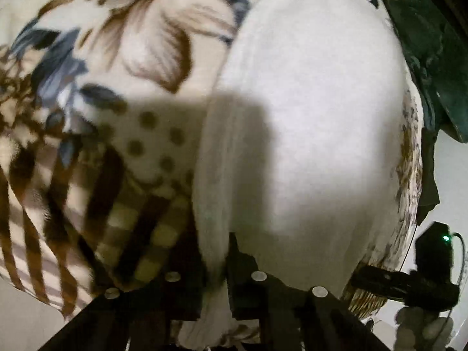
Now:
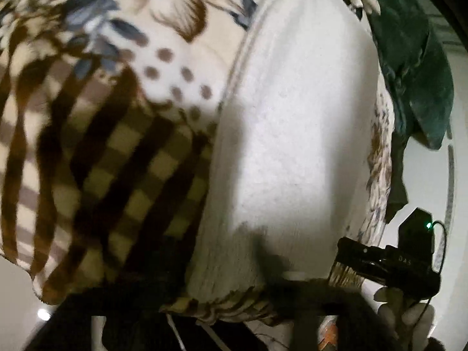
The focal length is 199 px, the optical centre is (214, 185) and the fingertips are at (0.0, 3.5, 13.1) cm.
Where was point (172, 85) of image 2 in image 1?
[160, 157]
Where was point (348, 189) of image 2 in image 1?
[374, 207]
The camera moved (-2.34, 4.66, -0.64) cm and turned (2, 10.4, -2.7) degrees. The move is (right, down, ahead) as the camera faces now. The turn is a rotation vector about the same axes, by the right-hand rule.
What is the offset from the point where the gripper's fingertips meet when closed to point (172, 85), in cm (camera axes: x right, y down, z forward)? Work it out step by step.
Same point in image 1: (160, 157)
Lens distortion: too large to triangulate
Depth by eye ~ 11.1 cm
Right of the camera ~ -2.6 cm
Down from the camera ~ -6.2 cm
From the fingertips = (right, down, depth) - fingertips = (-2.6, -6.2, 11.1) - (0.0, 3.5, 13.1) = (-2.6, -9.7, -2.0) cm
Between the fingers? no
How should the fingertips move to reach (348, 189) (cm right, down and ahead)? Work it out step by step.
Same point in image 1: (374, 207)
Lens distortion: too large to triangulate
Depth by eye ~ 24.4 cm
Right of the camera ~ 19.7 cm
Down from the camera ~ 0.5 cm
From the fingertips = (right, down, depth) - fingertips = (19.7, 0.5, 24.4) - (0.0, 3.5, 13.1) = (19.7, -3.0, 11.3) cm
Between the fingers? no
